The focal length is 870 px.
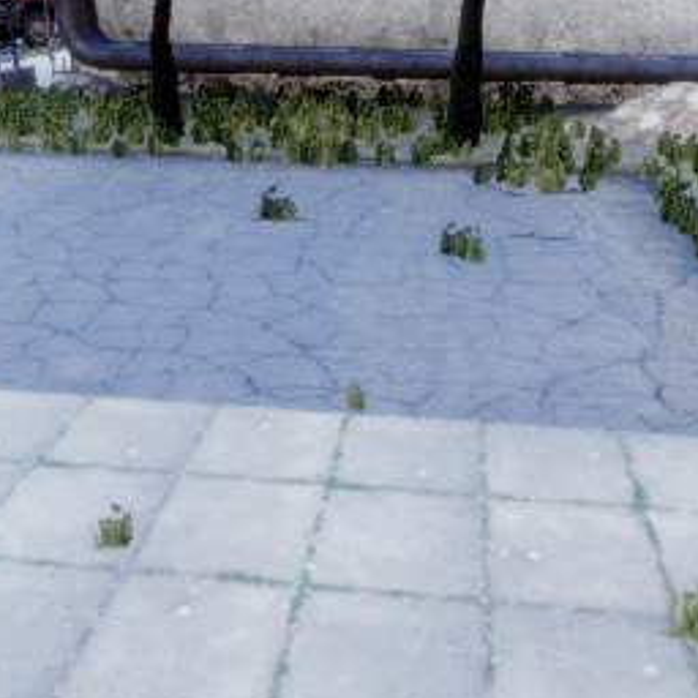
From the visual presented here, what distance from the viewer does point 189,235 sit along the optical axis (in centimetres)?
1077

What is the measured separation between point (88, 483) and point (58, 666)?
5.30 feet

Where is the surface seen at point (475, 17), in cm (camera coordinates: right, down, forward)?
(227, -592, 1531)

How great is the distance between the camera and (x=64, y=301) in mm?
8683

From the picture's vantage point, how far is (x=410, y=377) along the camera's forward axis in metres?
7.18

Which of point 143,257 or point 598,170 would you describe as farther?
point 598,170

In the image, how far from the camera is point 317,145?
48.6ft

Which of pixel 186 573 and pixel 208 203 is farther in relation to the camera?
pixel 208 203

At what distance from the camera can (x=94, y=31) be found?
21090mm

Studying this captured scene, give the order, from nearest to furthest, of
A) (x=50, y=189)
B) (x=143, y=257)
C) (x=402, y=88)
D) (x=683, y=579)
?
(x=683, y=579), (x=143, y=257), (x=50, y=189), (x=402, y=88)

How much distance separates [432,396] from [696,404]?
2.06 m

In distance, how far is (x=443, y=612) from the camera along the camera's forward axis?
4.62 metres

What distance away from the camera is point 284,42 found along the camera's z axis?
21.7 meters

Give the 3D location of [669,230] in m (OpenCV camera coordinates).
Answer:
(4.17, -1.56, 11.22)

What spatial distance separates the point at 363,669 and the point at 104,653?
1.27 metres

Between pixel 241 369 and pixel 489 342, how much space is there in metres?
2.25

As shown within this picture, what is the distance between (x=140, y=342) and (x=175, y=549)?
3.08 m

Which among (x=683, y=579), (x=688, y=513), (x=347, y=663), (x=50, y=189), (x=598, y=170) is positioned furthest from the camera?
(x=598, y=170)

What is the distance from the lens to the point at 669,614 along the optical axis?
14.4ft

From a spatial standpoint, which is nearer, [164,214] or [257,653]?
[257,653]

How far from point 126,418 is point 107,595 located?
1.99 metres

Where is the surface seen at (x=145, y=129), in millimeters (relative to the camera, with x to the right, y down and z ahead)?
(-3897, -4253, 16719)

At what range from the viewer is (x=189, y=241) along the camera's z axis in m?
10.6
